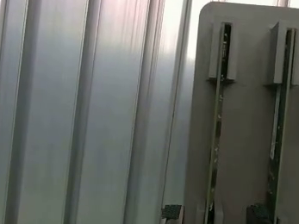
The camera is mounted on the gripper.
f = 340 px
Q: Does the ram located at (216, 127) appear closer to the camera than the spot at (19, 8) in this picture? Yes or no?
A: Yes.
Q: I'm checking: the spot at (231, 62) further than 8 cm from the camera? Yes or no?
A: Yes.
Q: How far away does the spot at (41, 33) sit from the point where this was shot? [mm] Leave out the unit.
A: 235
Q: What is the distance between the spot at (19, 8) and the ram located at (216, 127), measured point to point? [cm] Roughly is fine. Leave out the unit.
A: 15
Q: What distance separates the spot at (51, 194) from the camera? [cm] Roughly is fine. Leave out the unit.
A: 24
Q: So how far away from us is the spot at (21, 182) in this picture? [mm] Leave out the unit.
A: 239
